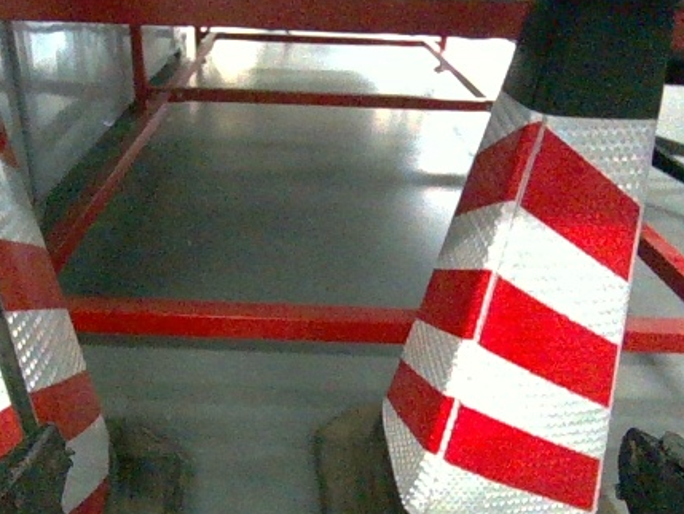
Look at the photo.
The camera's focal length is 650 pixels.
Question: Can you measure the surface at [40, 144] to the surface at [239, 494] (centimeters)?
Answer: 92.8 cm

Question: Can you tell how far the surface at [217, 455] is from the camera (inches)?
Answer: 33.0 in

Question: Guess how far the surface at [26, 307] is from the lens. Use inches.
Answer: 19.4 in

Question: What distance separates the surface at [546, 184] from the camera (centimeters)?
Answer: 53.9 cm

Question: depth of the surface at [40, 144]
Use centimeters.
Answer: 134.0 cm

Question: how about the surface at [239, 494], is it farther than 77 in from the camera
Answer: no

